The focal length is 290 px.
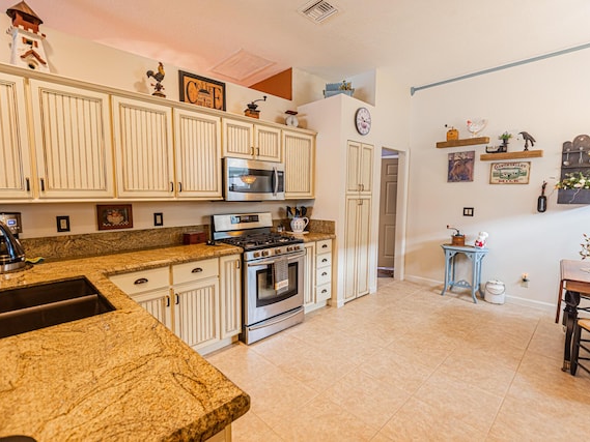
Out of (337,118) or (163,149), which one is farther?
(337,118)

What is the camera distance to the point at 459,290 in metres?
4.34

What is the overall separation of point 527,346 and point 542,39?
127 inches

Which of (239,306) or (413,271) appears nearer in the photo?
(239,306)

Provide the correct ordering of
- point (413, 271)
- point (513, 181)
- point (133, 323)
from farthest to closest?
1. point (413, 271)
2. point (513, 181)
3. point (133, 323)

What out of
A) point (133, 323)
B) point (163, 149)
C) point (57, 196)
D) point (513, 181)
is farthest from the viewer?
point (513, 181)

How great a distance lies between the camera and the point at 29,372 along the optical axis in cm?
75

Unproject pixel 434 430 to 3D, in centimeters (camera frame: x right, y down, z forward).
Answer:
(86, 129, 181)

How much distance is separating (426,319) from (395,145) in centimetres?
251

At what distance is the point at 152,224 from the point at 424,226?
3.92m

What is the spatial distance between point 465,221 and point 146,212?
4160mm

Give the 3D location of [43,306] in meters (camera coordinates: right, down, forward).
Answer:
(-1.28, 0.44, 1.39)

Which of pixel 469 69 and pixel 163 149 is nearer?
pixel 163 149

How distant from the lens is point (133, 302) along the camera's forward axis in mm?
1271

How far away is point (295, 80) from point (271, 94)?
1.25 feet

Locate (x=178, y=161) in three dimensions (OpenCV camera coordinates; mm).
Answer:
(-1032, -523, 2481)

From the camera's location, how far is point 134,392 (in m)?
0.67

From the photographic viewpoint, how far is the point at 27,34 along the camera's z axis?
1.86 metres

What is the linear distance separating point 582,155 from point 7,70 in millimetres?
5311

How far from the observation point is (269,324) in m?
2.85

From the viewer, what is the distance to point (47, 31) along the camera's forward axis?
208 cm

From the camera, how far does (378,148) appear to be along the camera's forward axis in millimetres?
4101

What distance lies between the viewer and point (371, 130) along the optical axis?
12.9 ft
